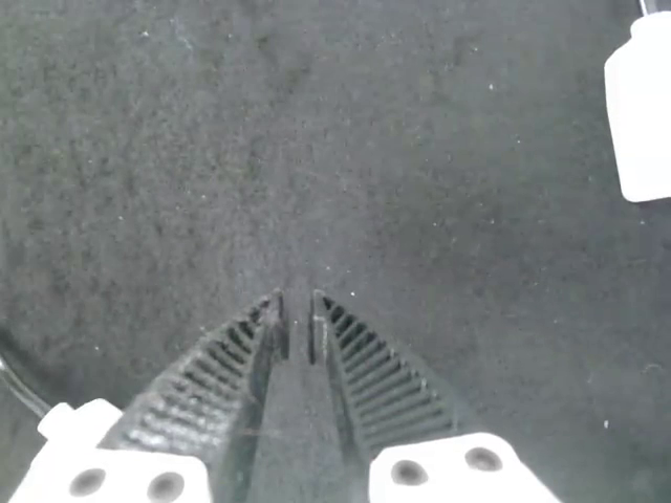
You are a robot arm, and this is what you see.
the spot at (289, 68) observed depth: 0.166 m
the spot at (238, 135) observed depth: 0.167 m
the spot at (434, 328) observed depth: 0.158 m
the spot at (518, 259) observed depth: 0.156 m
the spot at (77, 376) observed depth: 0.173 m
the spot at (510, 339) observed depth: 0.155 m
